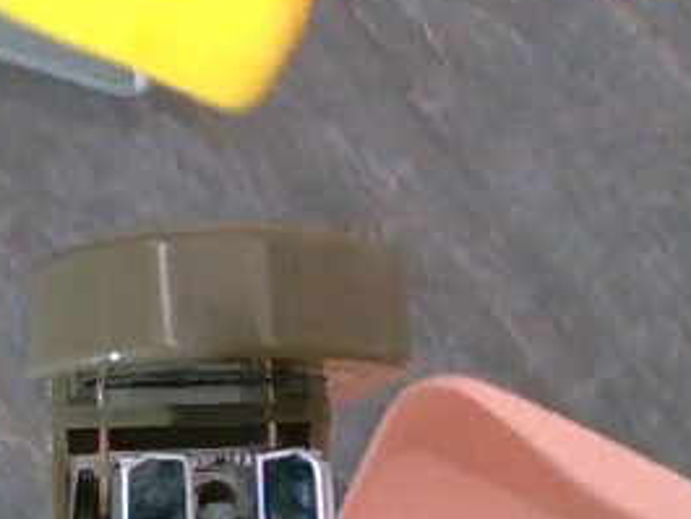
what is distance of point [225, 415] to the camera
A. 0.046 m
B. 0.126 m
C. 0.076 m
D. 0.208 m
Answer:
C
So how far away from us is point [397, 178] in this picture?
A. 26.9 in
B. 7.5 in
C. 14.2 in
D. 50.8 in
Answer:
C
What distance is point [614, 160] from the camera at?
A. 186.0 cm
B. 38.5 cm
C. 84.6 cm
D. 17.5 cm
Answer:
B
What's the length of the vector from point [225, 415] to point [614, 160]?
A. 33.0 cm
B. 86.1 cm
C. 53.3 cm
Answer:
A
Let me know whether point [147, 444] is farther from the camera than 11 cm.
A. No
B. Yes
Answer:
A
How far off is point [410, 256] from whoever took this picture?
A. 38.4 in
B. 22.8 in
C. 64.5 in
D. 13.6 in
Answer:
D
